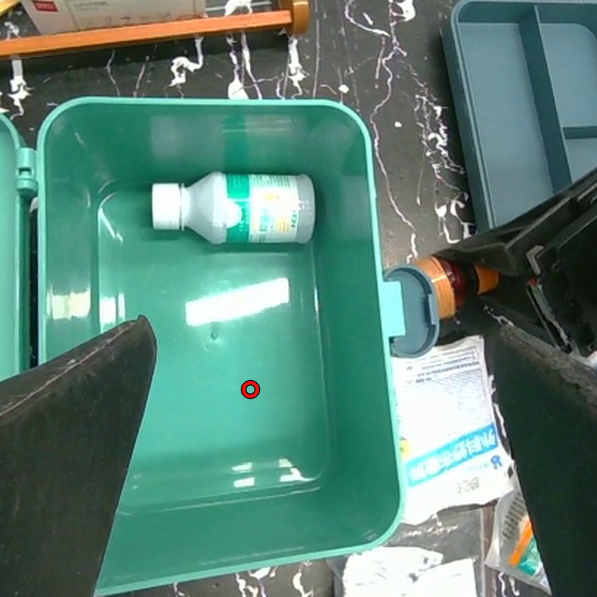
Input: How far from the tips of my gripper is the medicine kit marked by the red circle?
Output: 241 millimeters
